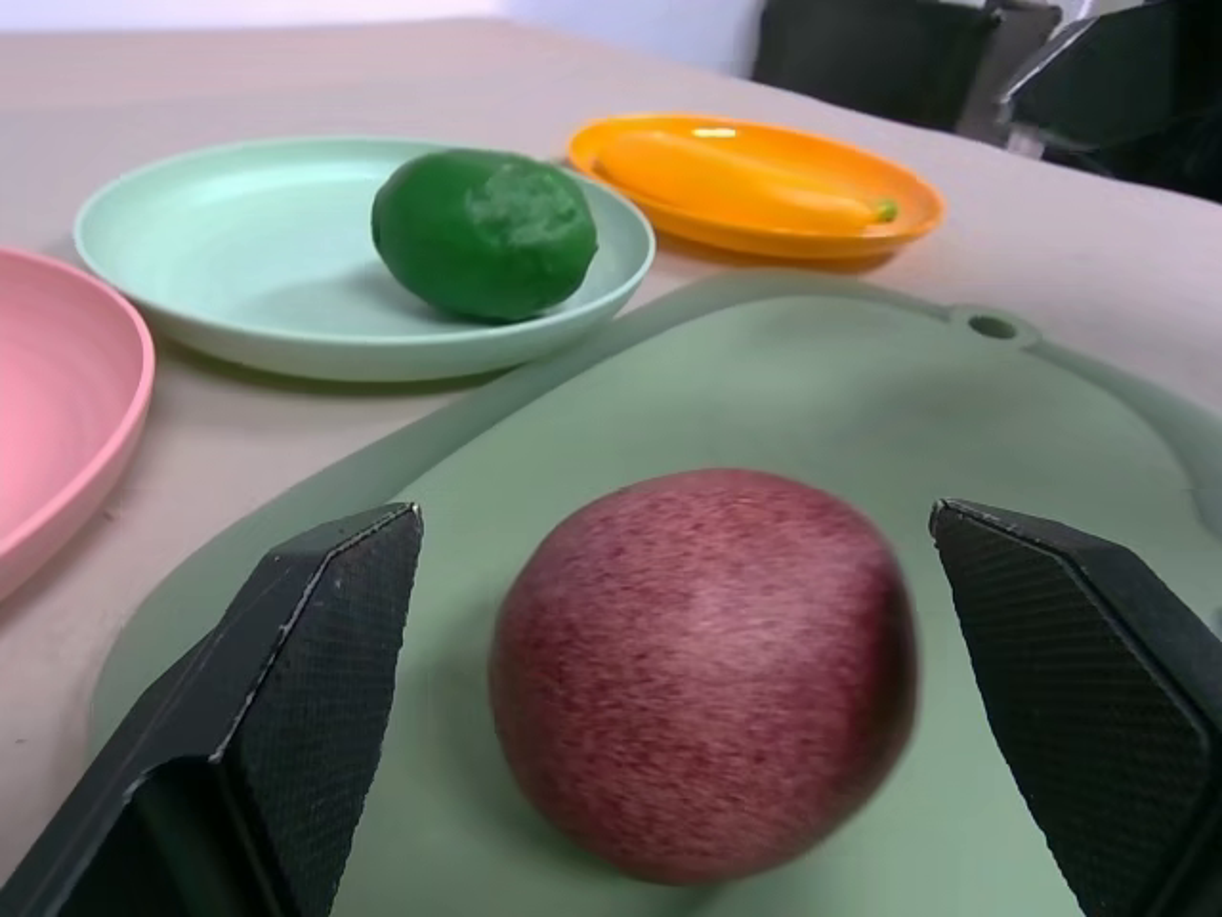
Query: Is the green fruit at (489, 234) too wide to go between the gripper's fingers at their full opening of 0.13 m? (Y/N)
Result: N.
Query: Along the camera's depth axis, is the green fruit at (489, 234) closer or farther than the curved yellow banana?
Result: closer
